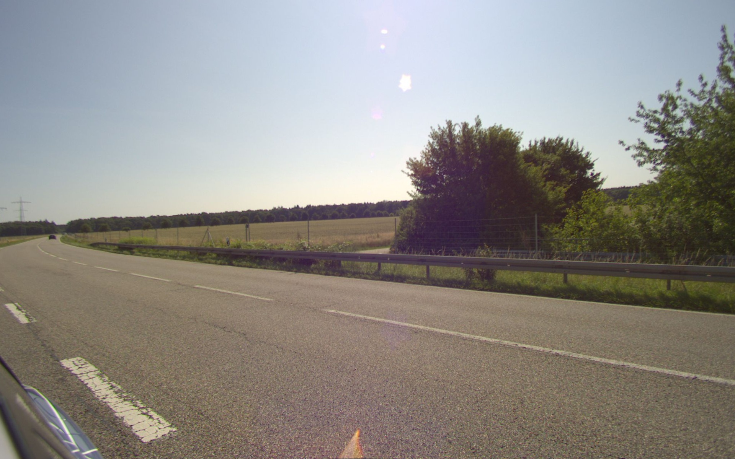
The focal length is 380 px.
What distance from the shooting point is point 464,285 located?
10.2 metres

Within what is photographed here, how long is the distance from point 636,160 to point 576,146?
94.0ft

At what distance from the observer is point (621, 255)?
13460 millimetres

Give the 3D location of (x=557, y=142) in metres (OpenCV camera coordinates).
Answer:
(20.52, -8.70, 40.02)

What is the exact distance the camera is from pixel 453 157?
20161 millimetres

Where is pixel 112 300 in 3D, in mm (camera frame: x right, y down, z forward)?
(-6052, 1700, 9272)

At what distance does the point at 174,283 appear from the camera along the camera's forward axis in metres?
12.6

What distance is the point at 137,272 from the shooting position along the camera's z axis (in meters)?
16.6

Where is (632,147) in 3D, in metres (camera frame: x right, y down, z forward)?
(11.17, -3.23, 15.74)

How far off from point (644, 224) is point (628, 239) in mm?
689

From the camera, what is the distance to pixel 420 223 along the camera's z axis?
2189cm

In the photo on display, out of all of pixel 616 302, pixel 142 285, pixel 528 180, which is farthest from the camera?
pixel 528 180

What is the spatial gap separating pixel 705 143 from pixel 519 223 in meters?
7.25

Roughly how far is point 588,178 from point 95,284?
138 ft

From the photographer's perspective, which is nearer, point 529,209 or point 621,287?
point 621,287

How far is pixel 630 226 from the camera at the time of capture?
45.4 feet

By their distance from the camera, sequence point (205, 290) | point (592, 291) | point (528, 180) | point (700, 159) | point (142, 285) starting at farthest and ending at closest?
point (528, 180) → point (700, 159) → point (142, 285) → point (205, 290) → point (592, 291)

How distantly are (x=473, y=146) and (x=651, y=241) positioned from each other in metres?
9.32

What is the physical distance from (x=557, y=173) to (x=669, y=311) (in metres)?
24.8

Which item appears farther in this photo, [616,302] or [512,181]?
[512,181]

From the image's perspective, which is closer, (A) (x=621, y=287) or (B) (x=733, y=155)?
(A) (x=621, y=287)

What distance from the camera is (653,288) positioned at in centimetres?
809

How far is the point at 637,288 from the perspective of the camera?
823 centimetres
